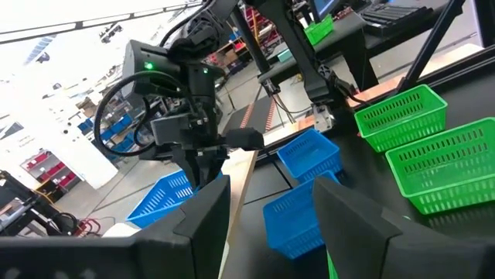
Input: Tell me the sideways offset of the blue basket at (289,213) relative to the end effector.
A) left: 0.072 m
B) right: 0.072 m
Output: B
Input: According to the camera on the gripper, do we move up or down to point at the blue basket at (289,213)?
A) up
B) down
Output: B
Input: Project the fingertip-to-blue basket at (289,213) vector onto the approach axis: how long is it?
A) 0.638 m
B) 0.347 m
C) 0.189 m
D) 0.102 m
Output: B
